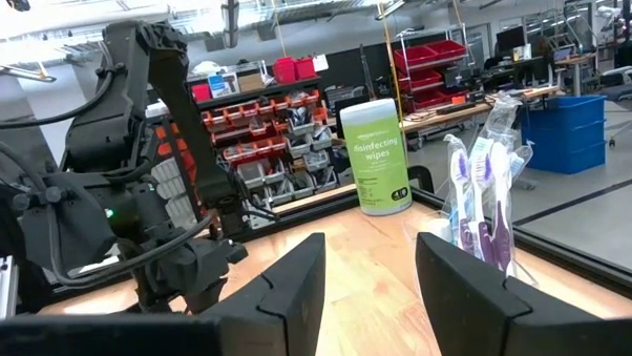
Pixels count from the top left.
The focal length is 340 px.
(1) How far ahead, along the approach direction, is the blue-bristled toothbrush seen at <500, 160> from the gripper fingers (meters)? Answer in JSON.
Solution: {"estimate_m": 0.160}
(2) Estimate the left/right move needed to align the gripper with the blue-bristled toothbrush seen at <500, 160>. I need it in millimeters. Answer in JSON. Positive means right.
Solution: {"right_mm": 116}
